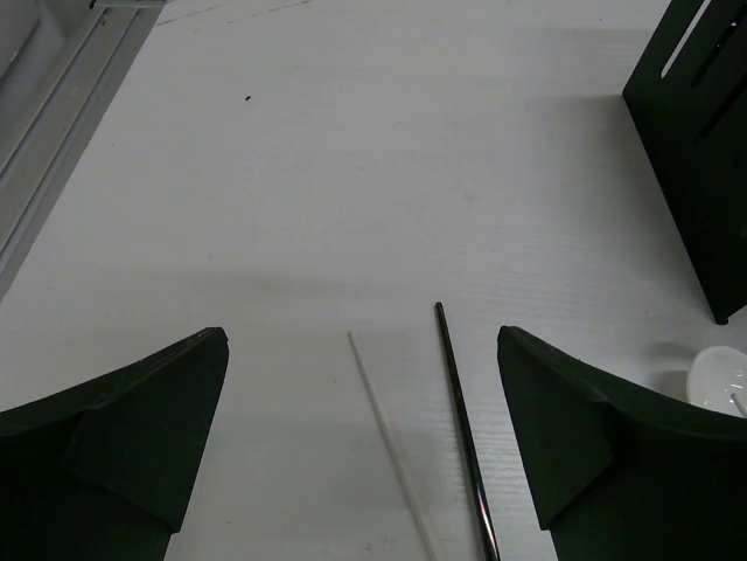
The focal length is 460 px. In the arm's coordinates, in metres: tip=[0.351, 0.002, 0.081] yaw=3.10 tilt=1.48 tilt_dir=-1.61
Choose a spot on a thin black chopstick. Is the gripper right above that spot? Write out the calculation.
Thin black chopstick: at (462, 420)
Where the gripper would land: (362, 408)
Offset right in the picture ≈ 0.044 m
Offset up in the picture ≈ -0.006 m
Picture right, in the arm's axes = (cos(yaw), sin(yaw)) = (cos(3.10), sin(3.10)) = (-0.999, 0.042)
Picture up, in the arm's axes = (-sin(yaw), cos(yaw)) = (-0.042, -0.999)
Move = offset right × picture right + offset up × picture up = 0.044 × (-0.999, 0.042) + (-0.006) × (-0.042, -0.999) = (-0.044, 0.008) m
New position = tip + move = (0.351, 0.002) + (-0.044, 0.008) = (0.307, 0.010) m
Distance to move = √((-0.044)² + 0.008²) = 0.045 m
Lined up (within 0.02 m)? 0.045 ≥ 0.02, so no
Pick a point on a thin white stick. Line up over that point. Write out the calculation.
Thin white stick: at (428, 544)
Where the gripper would land: (362, 408)
Offset right in the picture ≈ 0.027 m
Offset up in the picture ≈ -0.055 m
Picture right, in the arm's axes = (cos(yaw), sin(yaw)) = (cos(3.10), sin(3.10)) = (-0.999, 0.042)
Picture up, in the arm's axes = (-sin(yaw), cos(yaw)) = (-0.042, -0.999)
Move = offset right × picture right + offset up × picture up = 0.027 × (-0.999, 0.042) + (-0.055) × (-0.042, -0.999) = (-0.025, 0.056) m
New position = tip + move = (0.351, 0.002) + (-0.025, 0.056) = (0.326, 0.058) m
Distance to move = √((-0.025)² + 0.056²) = 0.061 m
Lined up before the move (within 0.02 m)? 0.061 ≥ 0.02, so no
